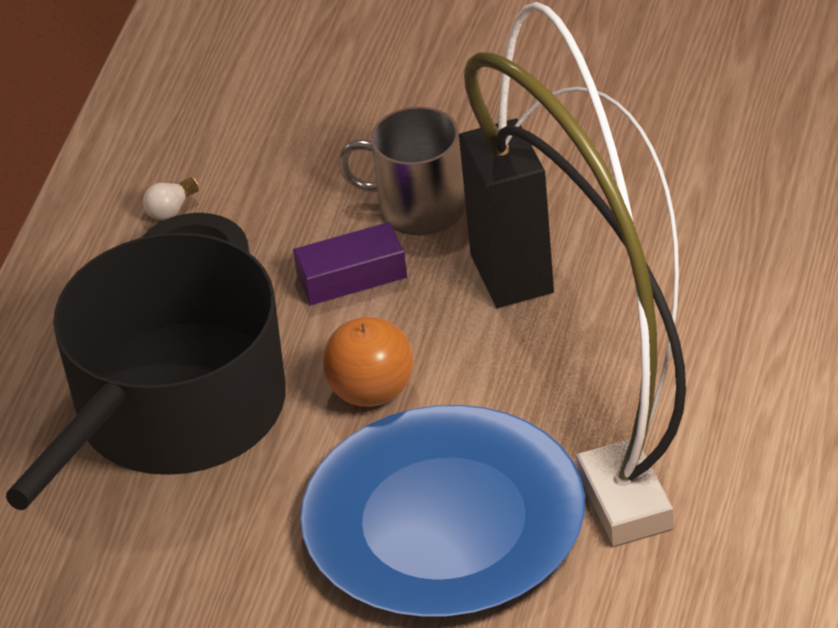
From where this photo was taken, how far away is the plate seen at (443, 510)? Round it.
273 centimetres

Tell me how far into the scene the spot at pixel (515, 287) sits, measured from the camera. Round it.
290 centimetres

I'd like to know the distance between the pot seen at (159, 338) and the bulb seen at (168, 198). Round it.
17 centimetres

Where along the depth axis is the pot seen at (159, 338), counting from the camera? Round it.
292 centimetres

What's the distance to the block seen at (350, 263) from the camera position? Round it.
292 centimetres

